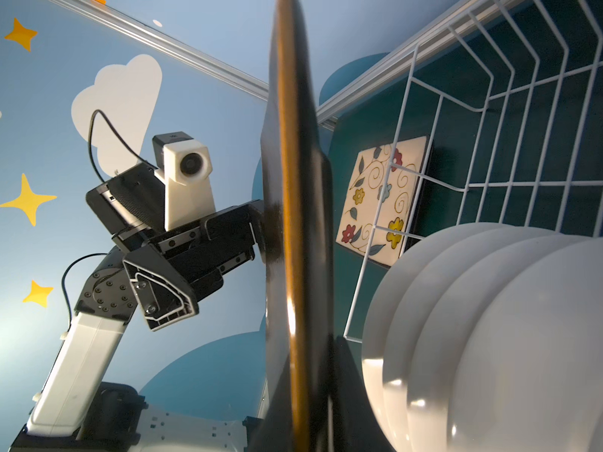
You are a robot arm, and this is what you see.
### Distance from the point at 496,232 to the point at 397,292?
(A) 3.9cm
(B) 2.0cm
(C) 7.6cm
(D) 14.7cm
C

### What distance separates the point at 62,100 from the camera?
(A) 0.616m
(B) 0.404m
A

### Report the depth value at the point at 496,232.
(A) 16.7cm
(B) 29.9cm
A

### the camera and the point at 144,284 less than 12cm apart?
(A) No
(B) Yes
A

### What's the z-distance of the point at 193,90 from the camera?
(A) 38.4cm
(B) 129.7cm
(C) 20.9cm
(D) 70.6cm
D

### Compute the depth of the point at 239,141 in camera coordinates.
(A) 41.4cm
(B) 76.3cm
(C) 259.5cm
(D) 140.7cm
B

